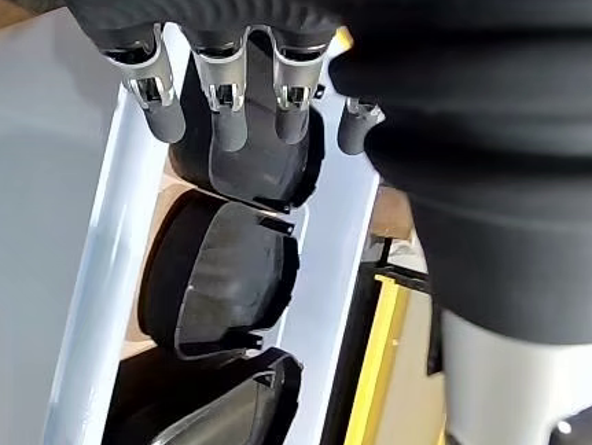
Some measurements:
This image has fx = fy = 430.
Checking: how far is pixel [62, 353] from my camera right now?
(a) 0.102 m
(b) 0.149 m
(c) 0.217 m
c

Tell me which of pixel [261, 305] and pixel [502, 431] sits nearer to the lens.
(a) pixel [502, 431]
(b) pixel [261, 305]
a

What depth would a depth sensor at the camera report for pixel [374, 95]?
(a) 0.030 m
(b) 0.063 m
b

What is the depth value of pixel [165, 133]?
(a) 0.086 m
(b) 0.158 m
(c) 0.047 m
b

Pixel [261, 305] and pixel [165, 133]: distance?
(a) 0.303 m
(b) 0.545 m
(c) 0.978 m
(d) 1.757 m
a

Quick sanity check: pixel [160, 300] more than 0.17 m out from the camera?
(a) No
(b) Yes
b

how far is pixel [62, 353] from pixel [374, 95] in real life
(a) 0.103 m
(b) 0.048 m
(c) 0.223 m
(d) 0.482 m
c

